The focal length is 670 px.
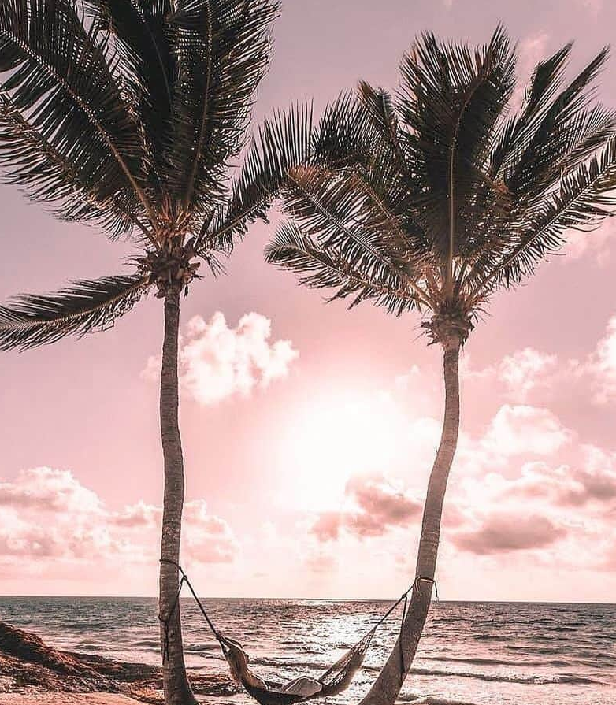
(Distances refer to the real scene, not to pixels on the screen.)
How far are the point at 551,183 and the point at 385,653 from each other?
98.1 ft

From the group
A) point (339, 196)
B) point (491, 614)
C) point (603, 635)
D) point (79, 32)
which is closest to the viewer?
point (79, 32)

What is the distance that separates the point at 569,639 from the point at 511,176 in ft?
118

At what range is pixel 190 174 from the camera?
656 centimetres

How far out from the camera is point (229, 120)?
21.7ft

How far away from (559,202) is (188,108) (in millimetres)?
3915

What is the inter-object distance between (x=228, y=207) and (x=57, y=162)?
1.75 metres

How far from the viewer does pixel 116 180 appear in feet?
21.2

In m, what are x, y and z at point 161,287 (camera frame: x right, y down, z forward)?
(-1.52, -0.68, 6.94)

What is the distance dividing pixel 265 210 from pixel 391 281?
1.68 meters

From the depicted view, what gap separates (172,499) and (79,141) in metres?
3.52

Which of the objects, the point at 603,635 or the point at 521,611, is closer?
the point at 603,635

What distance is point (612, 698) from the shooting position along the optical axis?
56.9 feet

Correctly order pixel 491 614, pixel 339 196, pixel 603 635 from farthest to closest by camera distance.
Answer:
pixel 491 614 > pixel 603 635 > pixel 339 196

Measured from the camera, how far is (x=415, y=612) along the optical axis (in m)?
6.45

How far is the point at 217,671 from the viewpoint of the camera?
1885cm

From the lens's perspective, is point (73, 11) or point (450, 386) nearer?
point (73, 11)

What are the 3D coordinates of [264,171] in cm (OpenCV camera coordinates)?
(-46, -189, 695)

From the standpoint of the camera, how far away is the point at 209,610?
73.3 metres

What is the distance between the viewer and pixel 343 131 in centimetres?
699

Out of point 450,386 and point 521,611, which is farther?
point 521,611

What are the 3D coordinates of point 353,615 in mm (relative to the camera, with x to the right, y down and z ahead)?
(4492, 26144, 68076)

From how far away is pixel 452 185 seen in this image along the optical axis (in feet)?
22.1
